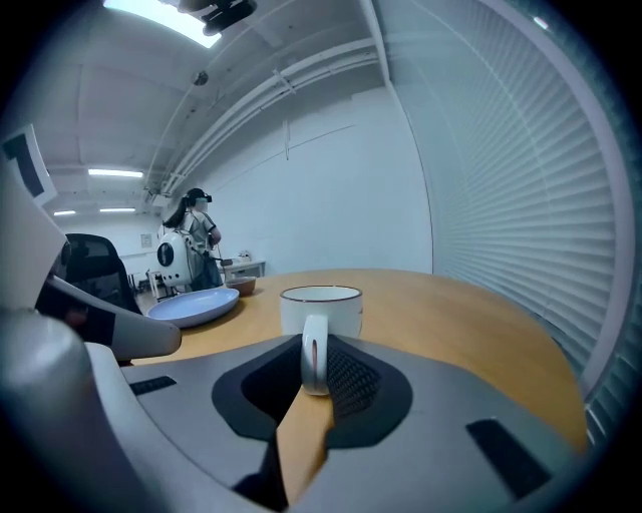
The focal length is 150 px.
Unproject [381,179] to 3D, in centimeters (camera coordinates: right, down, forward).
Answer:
(58.0, -72.5, 122.7)

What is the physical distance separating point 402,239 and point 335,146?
3.839 feet

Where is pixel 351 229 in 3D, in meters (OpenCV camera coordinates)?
(0.318, -0.278, 1.402)

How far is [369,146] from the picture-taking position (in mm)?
1229

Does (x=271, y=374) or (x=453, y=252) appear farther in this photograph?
(x=453, y=252)

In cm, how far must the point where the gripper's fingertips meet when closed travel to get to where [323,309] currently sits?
1.9

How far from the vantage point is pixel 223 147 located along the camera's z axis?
2222mm

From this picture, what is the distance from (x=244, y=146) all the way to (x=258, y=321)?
109.35 inches

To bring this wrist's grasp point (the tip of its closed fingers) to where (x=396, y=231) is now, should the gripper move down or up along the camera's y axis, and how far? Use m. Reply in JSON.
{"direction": "up", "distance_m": 0.292}

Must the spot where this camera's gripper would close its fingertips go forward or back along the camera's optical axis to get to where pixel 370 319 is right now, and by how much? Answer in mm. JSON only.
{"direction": "forward", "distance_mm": 149}

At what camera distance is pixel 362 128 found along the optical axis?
1.226 meters

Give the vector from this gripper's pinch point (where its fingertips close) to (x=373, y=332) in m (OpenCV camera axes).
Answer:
(0.094, 0.061, 0.108)

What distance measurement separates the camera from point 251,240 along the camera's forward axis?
2000mm

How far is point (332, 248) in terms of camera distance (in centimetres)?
150.3

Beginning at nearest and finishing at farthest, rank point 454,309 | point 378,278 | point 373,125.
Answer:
point 454,309 → point 378,278 → point 373,125

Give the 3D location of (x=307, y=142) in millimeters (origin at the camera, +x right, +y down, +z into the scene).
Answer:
(-123, -1357, 1501)

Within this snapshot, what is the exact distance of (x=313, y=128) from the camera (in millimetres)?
1449

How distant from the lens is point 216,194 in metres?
2.354

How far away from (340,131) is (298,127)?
1.953 feet

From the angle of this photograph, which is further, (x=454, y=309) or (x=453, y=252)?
(x=453, y=252)

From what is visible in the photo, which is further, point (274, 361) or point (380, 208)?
point (380, 208)

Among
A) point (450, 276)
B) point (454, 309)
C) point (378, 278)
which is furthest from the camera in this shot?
point (450, 276)

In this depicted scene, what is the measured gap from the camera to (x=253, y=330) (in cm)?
24.9

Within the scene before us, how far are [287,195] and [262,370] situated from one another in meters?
1.830

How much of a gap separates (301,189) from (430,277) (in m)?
1.527

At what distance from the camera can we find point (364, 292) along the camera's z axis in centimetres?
40.2

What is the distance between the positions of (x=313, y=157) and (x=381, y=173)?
77.0cm
